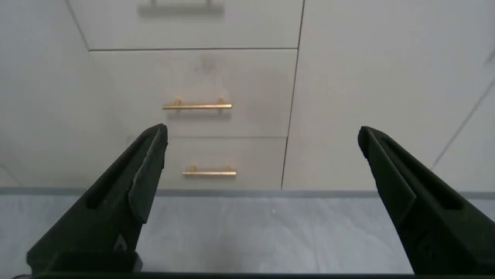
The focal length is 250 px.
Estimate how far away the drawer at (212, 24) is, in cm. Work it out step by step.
Physical span ≈ 37.6 cm
Edges: (79, 24), (299, 24)
Span in the image = 299 - 79 = 220 px
Depth = focal length · physical span / span in the image = 250 · 37.6 / 220 = 42.7 cm
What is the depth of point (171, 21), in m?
0.42
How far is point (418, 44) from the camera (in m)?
0.45
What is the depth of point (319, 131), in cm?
58.0
